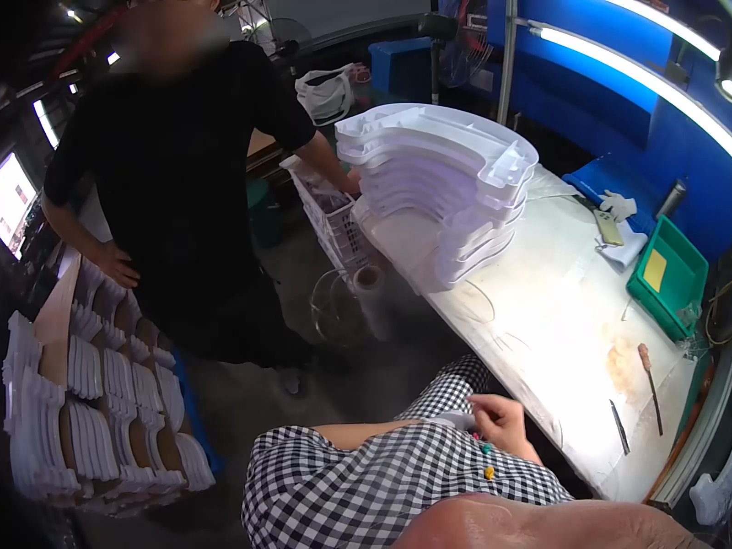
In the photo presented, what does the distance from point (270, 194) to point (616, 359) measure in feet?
6.440

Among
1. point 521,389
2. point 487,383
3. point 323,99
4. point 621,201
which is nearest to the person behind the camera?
point 521,389

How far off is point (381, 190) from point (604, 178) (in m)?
0.914

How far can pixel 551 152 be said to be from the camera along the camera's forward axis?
135.0cm

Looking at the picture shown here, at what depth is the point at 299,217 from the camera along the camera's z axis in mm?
1697

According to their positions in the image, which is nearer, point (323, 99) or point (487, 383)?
point (487, 383)

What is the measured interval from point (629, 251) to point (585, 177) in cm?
38.0

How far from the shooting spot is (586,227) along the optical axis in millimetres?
657

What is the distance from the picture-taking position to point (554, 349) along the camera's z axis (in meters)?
0.506

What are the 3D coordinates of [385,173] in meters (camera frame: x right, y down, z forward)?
(0.044, -0.252, 0.670)

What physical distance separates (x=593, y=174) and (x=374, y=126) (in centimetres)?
91.1

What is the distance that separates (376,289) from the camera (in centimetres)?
102.3

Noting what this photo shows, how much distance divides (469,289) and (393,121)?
0.425 metres

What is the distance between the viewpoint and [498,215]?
41.9cm

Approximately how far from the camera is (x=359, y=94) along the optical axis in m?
1.167

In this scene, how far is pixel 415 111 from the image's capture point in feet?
1.972

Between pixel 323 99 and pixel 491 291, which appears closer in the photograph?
pixel 491 291

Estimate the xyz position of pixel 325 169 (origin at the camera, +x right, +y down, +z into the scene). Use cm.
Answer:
(-11.1, -27.2, 69.4)

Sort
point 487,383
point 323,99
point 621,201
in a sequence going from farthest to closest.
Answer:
1. point 323,99
2. point 621,201
3. point 487,383

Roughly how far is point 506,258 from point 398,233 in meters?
0.299

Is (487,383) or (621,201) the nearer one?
(487,383)

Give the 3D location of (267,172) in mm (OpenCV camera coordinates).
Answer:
(-678, -688, 1741)

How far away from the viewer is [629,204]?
26.21 inches
